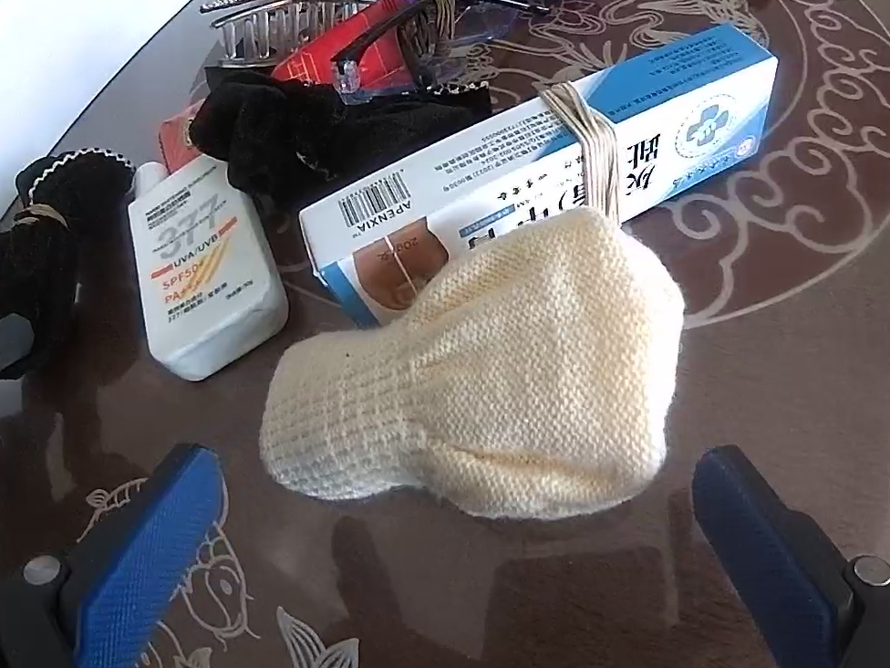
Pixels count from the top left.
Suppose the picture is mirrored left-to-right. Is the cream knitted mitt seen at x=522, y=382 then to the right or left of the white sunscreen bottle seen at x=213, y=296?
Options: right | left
left
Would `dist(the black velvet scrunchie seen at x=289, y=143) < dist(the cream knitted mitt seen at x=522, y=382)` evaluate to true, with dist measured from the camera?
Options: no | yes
no
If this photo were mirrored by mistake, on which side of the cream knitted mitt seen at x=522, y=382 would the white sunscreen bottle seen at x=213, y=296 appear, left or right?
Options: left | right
right
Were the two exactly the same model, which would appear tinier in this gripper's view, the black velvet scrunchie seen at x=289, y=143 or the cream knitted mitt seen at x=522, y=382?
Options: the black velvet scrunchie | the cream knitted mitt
the black velvet scrunchie
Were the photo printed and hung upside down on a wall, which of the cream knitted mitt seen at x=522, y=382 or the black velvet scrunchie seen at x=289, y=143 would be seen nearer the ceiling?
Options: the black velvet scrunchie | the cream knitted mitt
the cream knitted mitt
